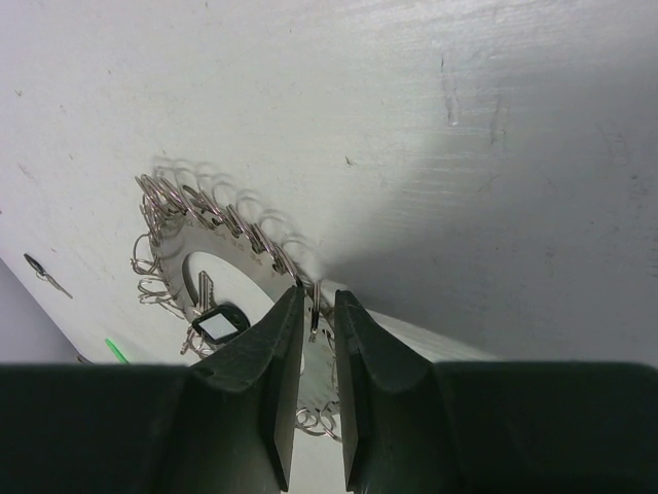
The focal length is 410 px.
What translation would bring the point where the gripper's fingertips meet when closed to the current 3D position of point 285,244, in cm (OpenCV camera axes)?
(-1.3, -1.9, 0.6)

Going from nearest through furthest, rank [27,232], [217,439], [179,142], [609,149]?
[217,439] → [609,149] → [179,142] → [27,232]

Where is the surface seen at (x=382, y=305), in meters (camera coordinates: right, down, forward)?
(0.020, 0.021, 0.142)

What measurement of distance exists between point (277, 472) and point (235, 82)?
104mm

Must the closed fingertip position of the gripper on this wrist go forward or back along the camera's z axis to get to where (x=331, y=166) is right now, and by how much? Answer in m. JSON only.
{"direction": "back", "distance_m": 0.031}

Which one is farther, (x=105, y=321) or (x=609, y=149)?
(x=105, y=321)

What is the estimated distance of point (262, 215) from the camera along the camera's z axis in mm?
153

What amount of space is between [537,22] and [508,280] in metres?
0.06

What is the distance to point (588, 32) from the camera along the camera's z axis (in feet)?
0.22

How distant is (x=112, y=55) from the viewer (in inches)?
5.94

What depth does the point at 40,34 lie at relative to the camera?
17.4 cm

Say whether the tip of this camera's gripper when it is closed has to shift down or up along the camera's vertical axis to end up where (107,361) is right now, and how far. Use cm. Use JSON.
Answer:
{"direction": "down", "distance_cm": 16.9}

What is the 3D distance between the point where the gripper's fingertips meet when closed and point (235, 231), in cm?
4.2

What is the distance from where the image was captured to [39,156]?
0.881 ft

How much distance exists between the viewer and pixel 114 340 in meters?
0.49

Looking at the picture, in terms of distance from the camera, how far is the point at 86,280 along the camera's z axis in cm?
39.9

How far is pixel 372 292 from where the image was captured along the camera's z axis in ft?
0.46

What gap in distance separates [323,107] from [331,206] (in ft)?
0.10

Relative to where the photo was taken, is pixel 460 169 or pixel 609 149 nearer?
pixel 609 149

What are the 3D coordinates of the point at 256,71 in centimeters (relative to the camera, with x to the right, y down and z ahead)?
(-2.0, -4.9, 11.4)

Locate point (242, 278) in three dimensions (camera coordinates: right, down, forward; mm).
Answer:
(-40, 16, 192)

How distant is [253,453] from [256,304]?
0.463 ft

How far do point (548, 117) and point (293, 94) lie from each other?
64 millimetres

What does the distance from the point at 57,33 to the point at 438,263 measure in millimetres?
178

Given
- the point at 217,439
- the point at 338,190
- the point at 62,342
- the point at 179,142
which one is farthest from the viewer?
the point at 62,342

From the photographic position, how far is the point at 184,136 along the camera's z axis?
0.504 feet
